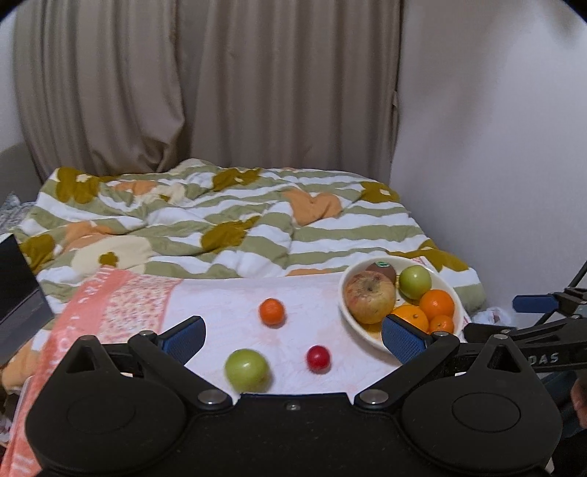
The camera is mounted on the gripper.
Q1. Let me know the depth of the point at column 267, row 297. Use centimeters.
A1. Its depth is about 41 cm.

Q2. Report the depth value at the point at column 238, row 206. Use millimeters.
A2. About 983 mm from the camera.

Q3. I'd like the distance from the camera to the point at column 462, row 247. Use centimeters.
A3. The camera is 91 cm from the point at column 462, row 247.

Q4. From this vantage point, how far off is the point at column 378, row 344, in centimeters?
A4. Depth: 31 cm.

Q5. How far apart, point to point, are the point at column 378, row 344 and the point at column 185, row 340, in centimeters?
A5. Just about 26 cm.

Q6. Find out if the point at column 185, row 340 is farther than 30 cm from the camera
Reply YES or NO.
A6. NO

